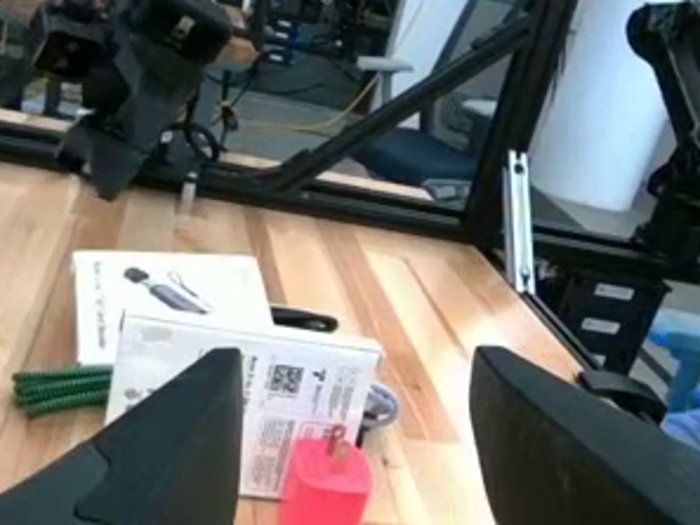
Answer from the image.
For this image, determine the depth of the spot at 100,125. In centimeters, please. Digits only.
55.9
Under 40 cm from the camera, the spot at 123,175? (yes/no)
No
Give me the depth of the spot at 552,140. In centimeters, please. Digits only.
478.2
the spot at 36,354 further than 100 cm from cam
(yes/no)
No
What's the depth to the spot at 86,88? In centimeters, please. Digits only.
55.7
